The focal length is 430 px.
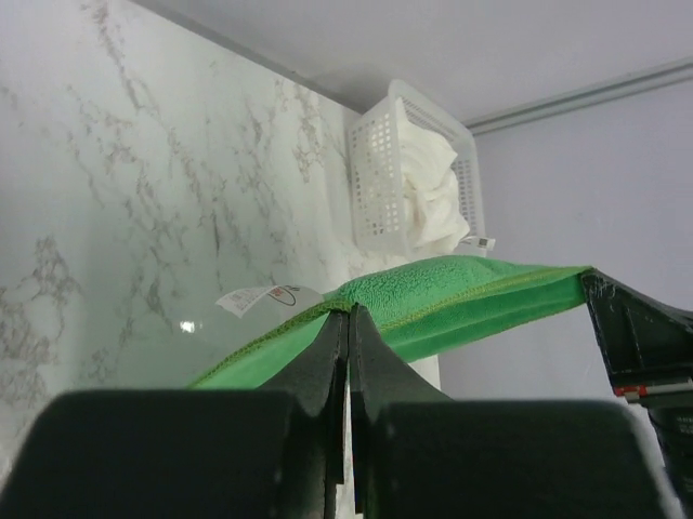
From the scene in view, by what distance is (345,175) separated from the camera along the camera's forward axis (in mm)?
642

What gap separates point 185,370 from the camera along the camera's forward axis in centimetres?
39.3

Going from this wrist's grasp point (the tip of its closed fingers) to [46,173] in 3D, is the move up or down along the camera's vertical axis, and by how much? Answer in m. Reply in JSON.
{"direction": "up", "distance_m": 0.084}

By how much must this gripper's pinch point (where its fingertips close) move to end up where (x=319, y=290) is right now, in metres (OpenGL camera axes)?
(-0.042, -0.020, -0.417)

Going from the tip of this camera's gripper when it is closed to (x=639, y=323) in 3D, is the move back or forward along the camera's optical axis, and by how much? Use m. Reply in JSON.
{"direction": "forward", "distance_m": 0.167}

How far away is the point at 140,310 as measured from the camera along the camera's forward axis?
14.28 inches

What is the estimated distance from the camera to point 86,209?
33.5 centimetres

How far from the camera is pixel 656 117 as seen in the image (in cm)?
69.7

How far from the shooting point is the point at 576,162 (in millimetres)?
765

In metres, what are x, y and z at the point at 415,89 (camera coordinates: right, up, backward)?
(0.093, 0.257, -0.631)

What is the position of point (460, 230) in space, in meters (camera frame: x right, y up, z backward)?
(0.206, 0.058, -0.809)

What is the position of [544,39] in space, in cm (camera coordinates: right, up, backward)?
(25.3, 29.4, -55.5)

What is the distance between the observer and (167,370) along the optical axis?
37.8 cm

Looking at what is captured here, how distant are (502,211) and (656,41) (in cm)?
34.9

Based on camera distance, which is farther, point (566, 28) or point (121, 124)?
point (566, 28)

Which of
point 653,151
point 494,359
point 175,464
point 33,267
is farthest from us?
point 494,359

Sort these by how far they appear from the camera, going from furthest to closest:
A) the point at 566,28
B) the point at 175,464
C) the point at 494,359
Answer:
the point at 494,359 > the point at 566,28 > the point at 175,464

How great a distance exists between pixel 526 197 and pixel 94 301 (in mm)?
738

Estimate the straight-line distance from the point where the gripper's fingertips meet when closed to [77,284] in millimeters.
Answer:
274

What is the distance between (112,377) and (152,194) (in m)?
0.162

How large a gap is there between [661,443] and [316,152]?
19.27 inches

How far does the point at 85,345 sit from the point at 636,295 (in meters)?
0.422

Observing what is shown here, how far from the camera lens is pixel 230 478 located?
30mm

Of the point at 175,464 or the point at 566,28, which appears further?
the point at 566,28

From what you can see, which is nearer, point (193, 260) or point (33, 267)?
point (33, 267)

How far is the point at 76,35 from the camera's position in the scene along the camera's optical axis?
0.341m

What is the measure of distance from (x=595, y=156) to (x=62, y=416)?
2.855ft
